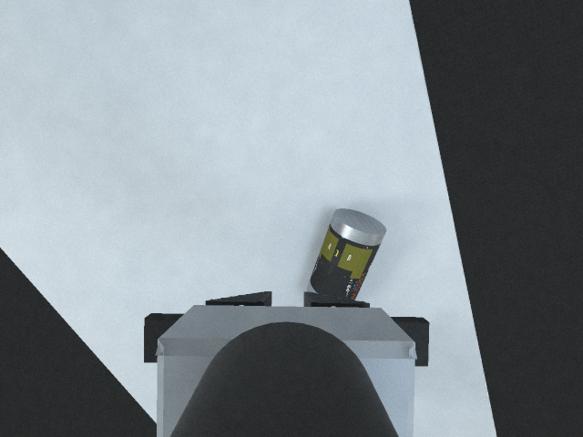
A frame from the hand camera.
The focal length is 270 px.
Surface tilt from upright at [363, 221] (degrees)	0°
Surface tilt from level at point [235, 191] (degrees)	0°
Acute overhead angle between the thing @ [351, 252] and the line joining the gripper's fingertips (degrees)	76°
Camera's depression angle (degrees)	66°
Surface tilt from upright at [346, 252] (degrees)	73°
